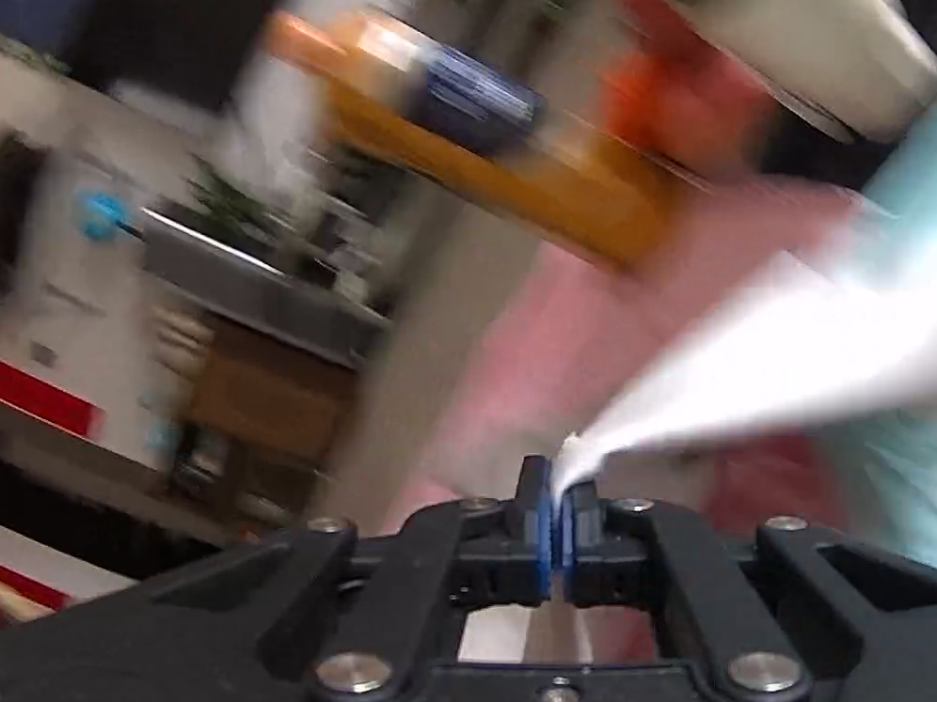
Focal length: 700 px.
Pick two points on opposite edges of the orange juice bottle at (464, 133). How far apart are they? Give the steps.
True span: about 7.8 cm
Edges: (440, 183), (495, 72)
Span in the image = sqrt((495 - 440)^2 + (183 - 72)^2) = 124 px
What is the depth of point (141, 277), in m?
2.211
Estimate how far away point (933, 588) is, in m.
0.068
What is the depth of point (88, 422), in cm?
239.8
